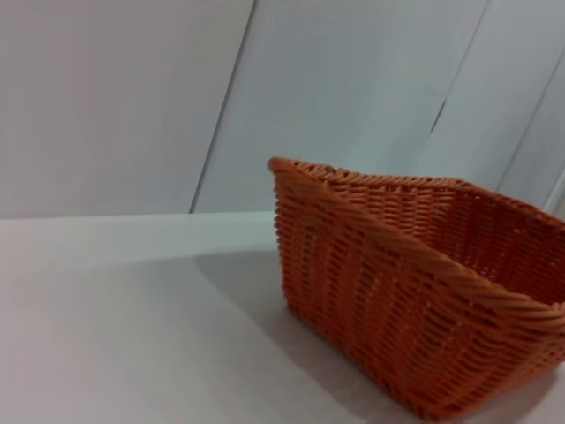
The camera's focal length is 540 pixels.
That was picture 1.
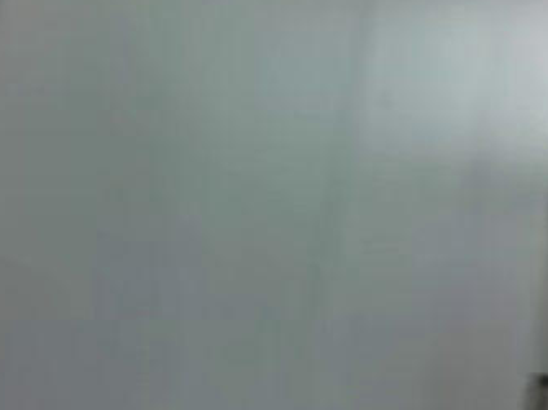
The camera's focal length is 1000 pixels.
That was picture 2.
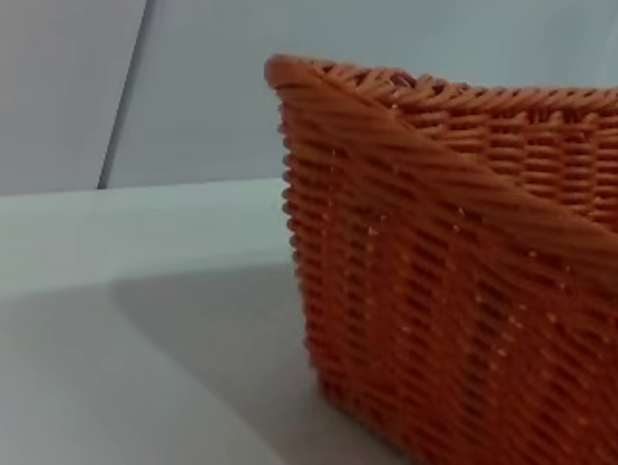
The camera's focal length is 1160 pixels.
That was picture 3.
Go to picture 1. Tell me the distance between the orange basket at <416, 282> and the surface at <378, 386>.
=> 84 mm
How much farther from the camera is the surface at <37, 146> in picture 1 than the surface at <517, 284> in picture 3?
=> 73 mm
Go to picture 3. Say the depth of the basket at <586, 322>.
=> 265 mm
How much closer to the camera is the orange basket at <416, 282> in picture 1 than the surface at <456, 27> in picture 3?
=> 318 mm
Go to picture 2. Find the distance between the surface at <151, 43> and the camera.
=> 465 mm
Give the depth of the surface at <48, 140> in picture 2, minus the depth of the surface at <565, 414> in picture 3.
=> 122 mm
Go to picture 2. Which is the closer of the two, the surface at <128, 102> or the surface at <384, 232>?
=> the surface at <128, 102>
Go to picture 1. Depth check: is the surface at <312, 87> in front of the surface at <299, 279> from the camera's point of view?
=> no
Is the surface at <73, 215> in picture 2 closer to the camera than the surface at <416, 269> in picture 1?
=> no
